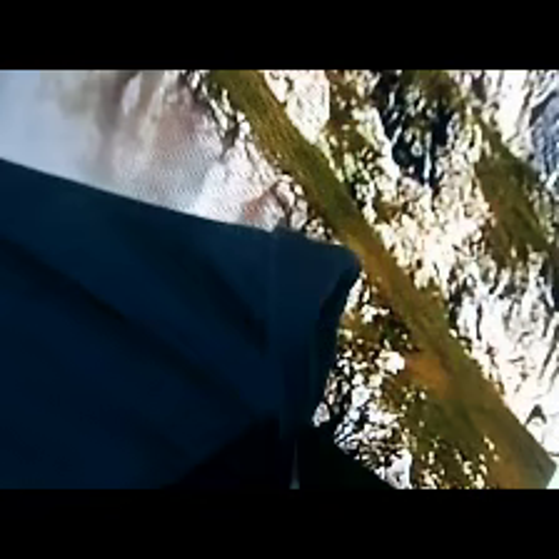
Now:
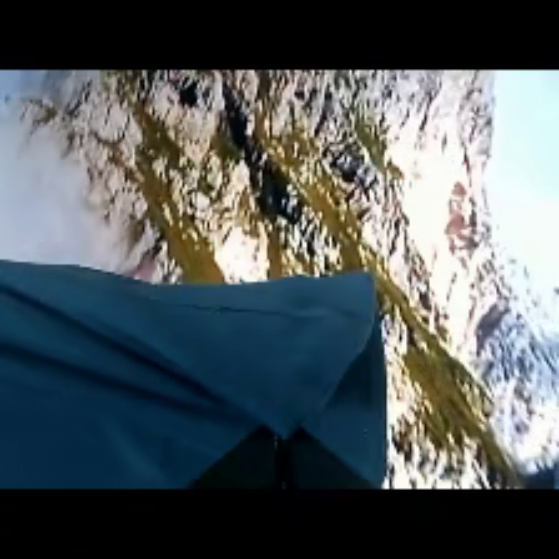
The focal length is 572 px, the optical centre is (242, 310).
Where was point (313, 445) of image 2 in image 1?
on the gripper
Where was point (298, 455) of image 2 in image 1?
on the gripper
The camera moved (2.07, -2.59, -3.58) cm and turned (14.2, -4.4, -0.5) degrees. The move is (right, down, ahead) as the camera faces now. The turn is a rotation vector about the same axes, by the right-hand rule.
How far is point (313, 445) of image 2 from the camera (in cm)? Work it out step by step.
Match in image 1: it moves with the camera, so can't triangulate
Depth: about 13.8 cm
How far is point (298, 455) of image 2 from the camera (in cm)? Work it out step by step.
Match in image 1: it moves with the camera, so can't triangulate
Depth: about 13.3 cm
